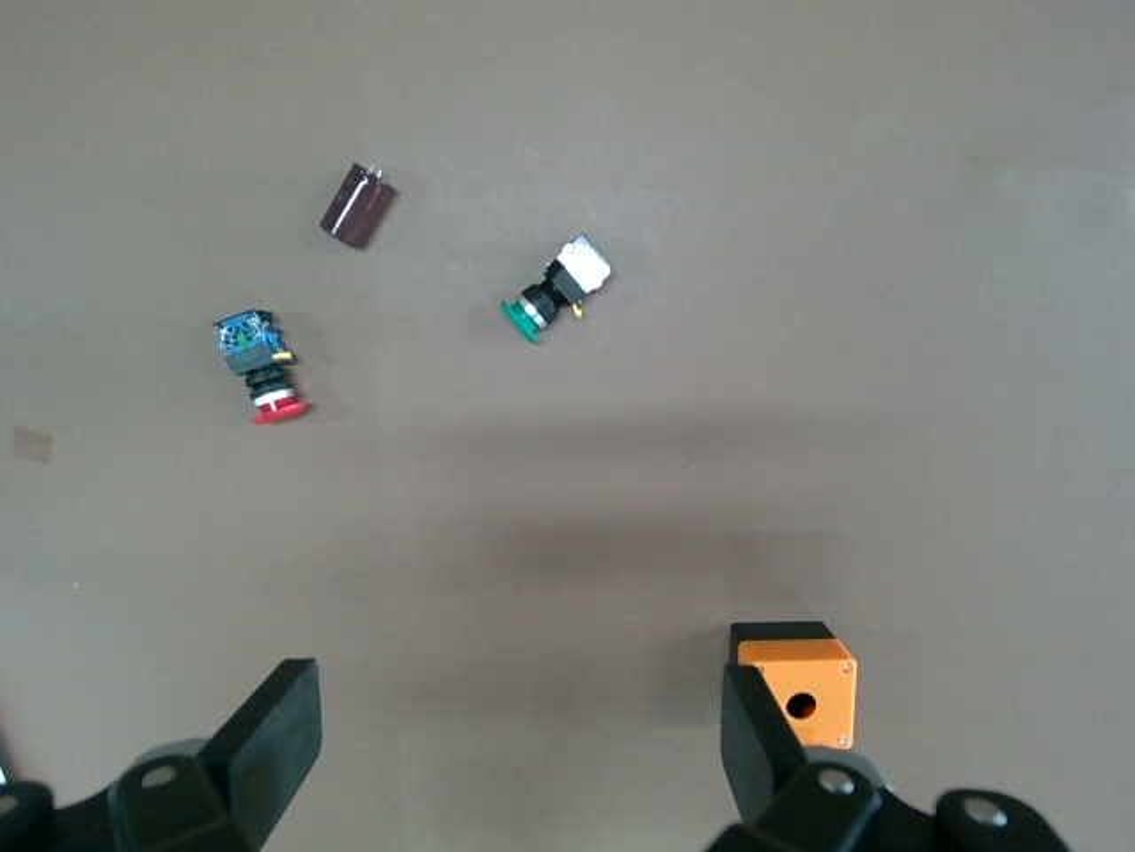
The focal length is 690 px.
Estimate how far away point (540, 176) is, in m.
0.486
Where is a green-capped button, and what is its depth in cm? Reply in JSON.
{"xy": [552, 291], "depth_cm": 48.1}
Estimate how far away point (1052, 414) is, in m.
0.512
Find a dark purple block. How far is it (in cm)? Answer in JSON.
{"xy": [355, 205], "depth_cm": 46.9}
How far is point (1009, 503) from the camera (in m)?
0.524
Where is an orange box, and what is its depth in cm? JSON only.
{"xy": [797, 684], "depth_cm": 48.9}
